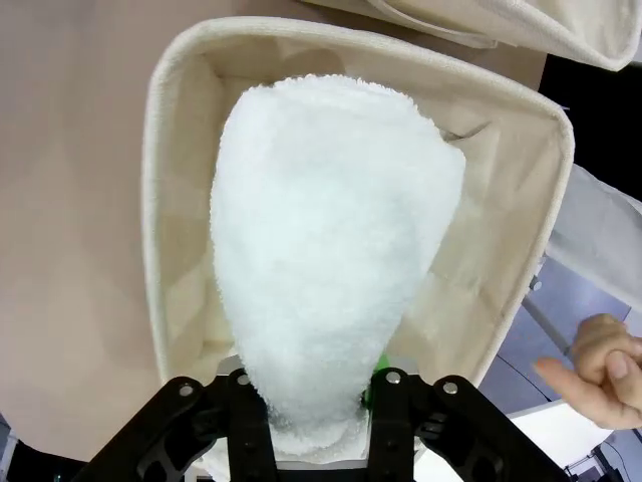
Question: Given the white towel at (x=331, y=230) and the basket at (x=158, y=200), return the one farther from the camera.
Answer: The basket

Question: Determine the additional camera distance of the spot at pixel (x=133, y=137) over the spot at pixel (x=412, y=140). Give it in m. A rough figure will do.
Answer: Approximately 0.14 m

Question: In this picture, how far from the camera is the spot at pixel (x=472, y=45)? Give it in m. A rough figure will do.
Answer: Approximately 0.24 m

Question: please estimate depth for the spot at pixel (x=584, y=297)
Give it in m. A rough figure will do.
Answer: Approximately 1.61 m

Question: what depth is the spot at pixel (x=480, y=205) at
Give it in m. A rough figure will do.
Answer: Approximately 0.26 m

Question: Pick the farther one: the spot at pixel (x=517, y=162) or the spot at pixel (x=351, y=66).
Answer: The spot at pixel (x=517, y=162)

